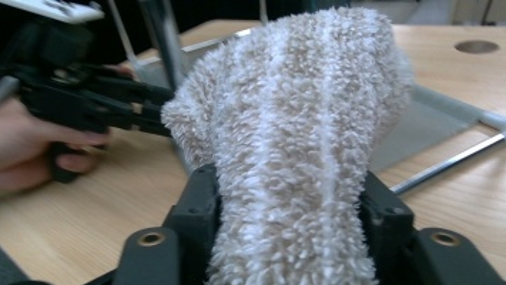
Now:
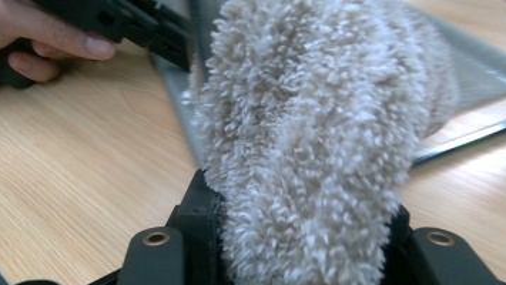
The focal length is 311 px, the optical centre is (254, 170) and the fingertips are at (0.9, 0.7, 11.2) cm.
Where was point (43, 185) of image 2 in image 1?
[96, 255]
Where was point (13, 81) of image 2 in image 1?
[61, 177]
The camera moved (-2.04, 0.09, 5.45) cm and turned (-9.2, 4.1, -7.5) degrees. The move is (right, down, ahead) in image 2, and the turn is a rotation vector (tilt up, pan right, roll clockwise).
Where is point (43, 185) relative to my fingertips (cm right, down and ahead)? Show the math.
Match in image 1: (96, 255)
Lens distortion: small
Without the rotation = (96, 255) rotated by (9.2, -4.1, 7.5) degrees = (65, 183)
Parallax in x = 65 - 43 = 22 px
Pixels from centre = 65 - 254 = -189 px
Depth = (focal length * move right - pixels from centre * move ahead) / parallax = (311 * (-2.04) - (-189) * 5.45) / 22 = (-634.44 - (-1030.05)) / 22 = 395.61 / 22 = 18.0 cm
Right of the camera = (x - centre x) * depth / focal length = (43 - 254) * 18.0 / 311 = -12.2 cm
Down from the camera = (y - centre y) * depth / focal length = (185 - 170) * 18.0 / 311 = 0.9 cm
Offset = (right, down, depth) - fingertips = (-12.2, 0.9, 18.0) - (0.9, 0.7, 11.2) = (-13.1, 0.2, 6.8) cm
Between the fingers? no
